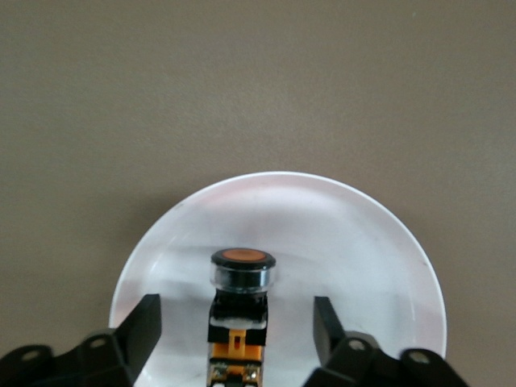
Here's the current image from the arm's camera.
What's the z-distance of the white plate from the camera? 18.2 centimeters
